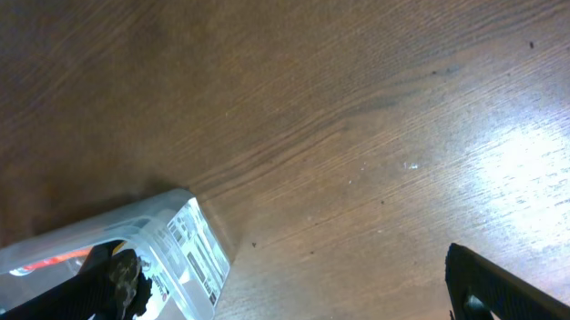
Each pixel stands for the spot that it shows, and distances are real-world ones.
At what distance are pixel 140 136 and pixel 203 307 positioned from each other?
17.1 cm

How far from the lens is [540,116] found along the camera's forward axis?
239 millimetres

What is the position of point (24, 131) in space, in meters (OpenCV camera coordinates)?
(-0.277, -0.030, 0.306)

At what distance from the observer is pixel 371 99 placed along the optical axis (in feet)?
0.82

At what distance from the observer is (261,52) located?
249mm

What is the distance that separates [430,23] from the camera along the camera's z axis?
8.90 inches

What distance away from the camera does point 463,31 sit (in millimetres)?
225

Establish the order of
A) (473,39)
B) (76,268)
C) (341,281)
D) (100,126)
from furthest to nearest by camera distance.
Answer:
1. (76,268)
2. (341,281)
3. (100,126)
4. (473,39)

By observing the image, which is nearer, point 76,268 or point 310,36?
point 310,36

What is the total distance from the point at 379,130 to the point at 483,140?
3.42 inches

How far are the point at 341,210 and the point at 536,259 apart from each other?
0.19 metres

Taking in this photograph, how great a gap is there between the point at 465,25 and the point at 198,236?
0.935ft

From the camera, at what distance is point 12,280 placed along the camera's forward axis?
38.8 centimetres

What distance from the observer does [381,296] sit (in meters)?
0.32

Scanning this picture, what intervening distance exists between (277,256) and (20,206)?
30.9cm

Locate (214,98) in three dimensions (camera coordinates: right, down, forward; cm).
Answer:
(-6.4, -5.6, 26.8)

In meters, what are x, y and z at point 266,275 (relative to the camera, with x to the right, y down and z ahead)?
(-0.021, 0.128, 0.329)

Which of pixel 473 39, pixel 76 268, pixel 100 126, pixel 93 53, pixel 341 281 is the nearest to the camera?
pixel 473 39

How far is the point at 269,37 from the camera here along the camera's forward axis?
0.24 meters

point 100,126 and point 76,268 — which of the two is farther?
point 76,268

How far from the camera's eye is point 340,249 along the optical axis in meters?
0.30

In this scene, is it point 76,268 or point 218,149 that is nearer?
point 218,149

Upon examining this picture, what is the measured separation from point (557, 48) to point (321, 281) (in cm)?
28.9
